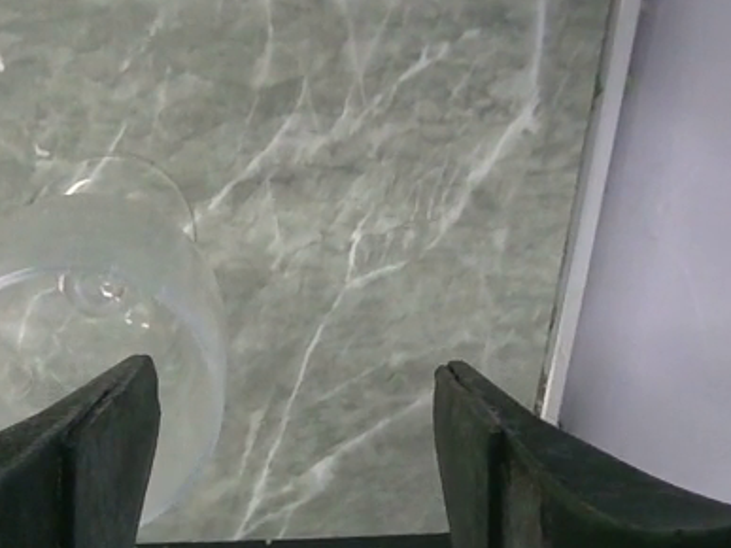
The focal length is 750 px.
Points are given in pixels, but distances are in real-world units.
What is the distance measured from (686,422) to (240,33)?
26.0cm

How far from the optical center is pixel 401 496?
37.6cm

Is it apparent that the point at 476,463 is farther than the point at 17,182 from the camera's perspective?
No

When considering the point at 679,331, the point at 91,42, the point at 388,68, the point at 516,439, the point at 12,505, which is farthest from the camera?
the point at 679,331

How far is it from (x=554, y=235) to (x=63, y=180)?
0.739 ft

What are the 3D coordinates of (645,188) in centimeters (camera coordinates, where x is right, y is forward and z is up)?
(13.6, 37.1, 4.2)

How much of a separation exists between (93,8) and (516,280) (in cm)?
22.3

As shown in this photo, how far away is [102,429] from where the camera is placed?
0.338ft

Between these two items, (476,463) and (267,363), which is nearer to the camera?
(476,463)

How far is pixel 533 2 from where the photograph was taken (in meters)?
0.332

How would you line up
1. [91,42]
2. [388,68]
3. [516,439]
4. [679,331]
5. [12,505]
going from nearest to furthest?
[12,505] → [516,439] → [91,42] → [388,68] → [679,331]

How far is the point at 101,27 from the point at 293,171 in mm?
96

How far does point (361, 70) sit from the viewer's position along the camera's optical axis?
0.317 meters

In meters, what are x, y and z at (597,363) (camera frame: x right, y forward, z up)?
(0.121, 0.394, -0.047)

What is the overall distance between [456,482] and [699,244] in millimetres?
261

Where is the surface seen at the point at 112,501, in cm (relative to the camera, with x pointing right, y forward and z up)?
(-3.8, 10.8, -3.4)

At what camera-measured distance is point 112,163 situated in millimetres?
297

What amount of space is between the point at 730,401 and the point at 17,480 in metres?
0.311

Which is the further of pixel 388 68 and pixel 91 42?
pixel 388 68

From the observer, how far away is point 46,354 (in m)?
0.299

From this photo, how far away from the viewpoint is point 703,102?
346 millimetres

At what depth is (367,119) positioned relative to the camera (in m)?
0.323

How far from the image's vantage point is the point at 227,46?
299 mm
